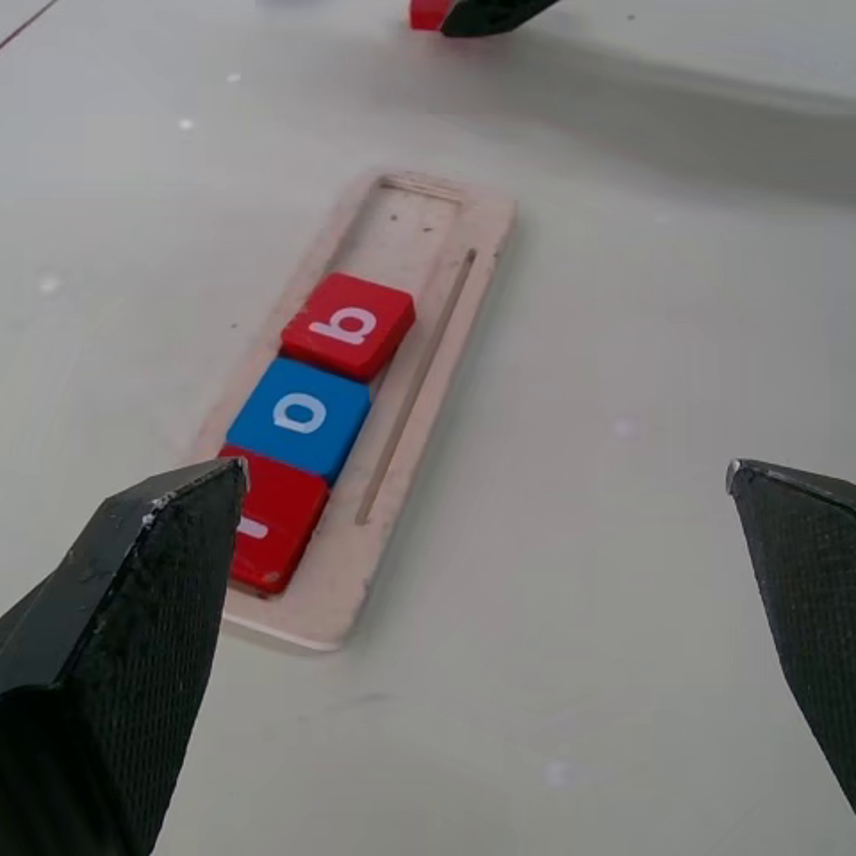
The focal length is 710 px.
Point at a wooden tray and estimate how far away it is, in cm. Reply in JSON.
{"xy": [423, 236], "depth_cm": 23.7}
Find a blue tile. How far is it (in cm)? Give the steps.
Position in the image: (302, 418)
Edges: (251, 396), (354, 436)
Size in pixels = √((354 − 251)² + (436 − 396)²) = 110 px
Physical size ≈ 3.1 cm
Distance = focal length × physical size / size in pixels = 710 × 3.1 / 110 = 20.0 cm
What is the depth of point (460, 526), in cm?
18.2
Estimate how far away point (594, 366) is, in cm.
21.2
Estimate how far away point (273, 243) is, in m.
0.232
